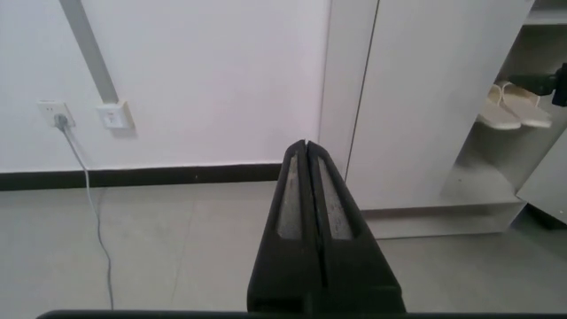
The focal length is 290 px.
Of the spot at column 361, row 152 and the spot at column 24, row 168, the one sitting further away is the spot at column 24, row 168.
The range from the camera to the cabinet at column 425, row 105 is 0.497 m.
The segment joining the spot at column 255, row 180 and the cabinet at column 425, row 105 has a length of 0.527 m.
